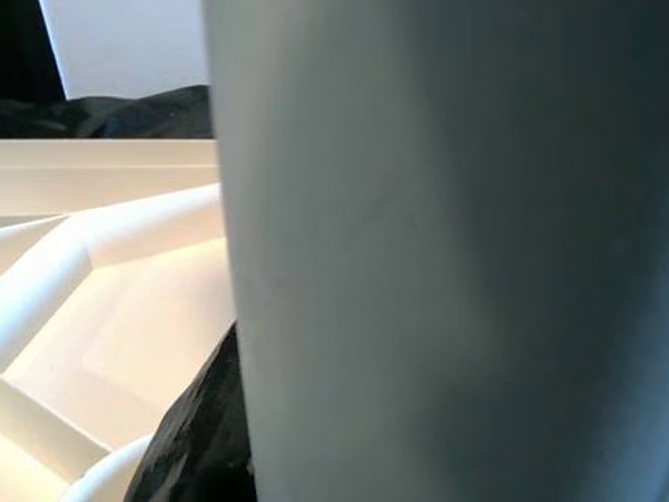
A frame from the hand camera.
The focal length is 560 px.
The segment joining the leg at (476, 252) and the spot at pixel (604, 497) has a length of 32 mm.
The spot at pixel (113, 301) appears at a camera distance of 264 mm.
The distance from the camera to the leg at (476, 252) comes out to 50 mm.
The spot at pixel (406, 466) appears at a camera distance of 60 mm.
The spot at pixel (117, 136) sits 508 mm from the camera.
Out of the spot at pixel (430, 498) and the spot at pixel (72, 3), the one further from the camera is the spot at pixel (72, 3).
